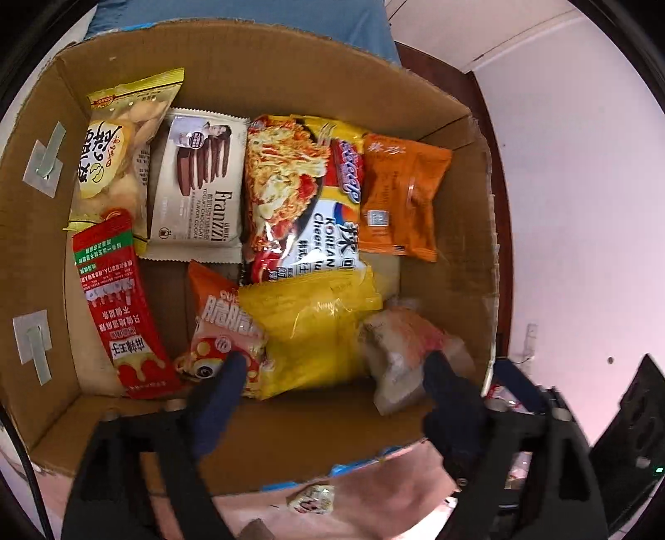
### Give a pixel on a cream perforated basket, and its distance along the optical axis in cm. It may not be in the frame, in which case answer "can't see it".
can't see it

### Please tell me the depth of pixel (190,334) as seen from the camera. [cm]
17.3 centimetres

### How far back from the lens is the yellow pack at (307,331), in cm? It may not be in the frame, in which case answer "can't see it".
17.5 centimetres

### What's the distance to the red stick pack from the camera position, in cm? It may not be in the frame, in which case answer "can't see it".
12.6 centimetres

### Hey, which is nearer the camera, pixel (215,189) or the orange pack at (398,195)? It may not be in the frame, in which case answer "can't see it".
pixel (215,189)

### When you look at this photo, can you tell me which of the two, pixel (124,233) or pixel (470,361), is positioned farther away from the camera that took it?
pixel (470,361)

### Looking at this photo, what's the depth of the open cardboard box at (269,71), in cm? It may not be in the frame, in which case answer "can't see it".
12.4 centimetres

